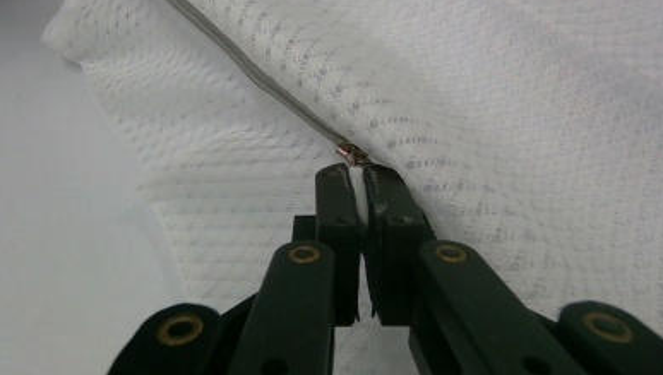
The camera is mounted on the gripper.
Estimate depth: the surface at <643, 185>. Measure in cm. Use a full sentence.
Seen from the camera, the surface at <643, 185> lies at a depth of 10.8 cm.

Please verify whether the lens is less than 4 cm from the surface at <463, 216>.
No.

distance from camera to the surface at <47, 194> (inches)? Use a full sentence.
The camera sees the surface at <47, 194> at a depth of 7.1 in.

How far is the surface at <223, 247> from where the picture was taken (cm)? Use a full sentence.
Looking through the camera, the surface at <223, 247> is about 14.1 cm away.

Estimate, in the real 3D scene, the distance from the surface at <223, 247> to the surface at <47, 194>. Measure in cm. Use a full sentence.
Taking depth into account, the surface at <223, 247> and the surface at <47, 194> are 10.7 cm apart.

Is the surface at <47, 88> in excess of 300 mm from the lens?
No.

